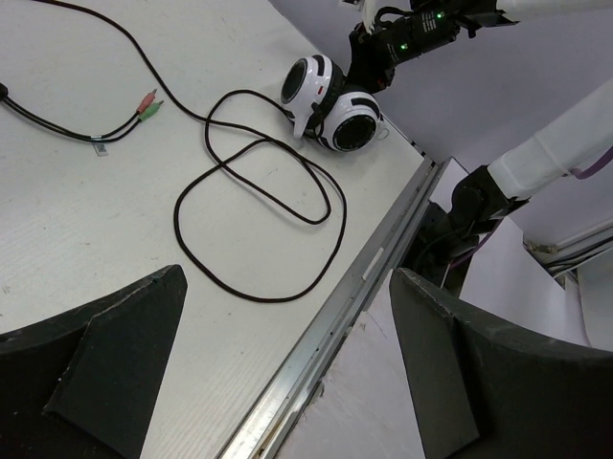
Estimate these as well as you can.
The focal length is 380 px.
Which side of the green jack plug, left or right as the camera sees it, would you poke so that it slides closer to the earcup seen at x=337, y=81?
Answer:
left
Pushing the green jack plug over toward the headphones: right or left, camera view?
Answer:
right
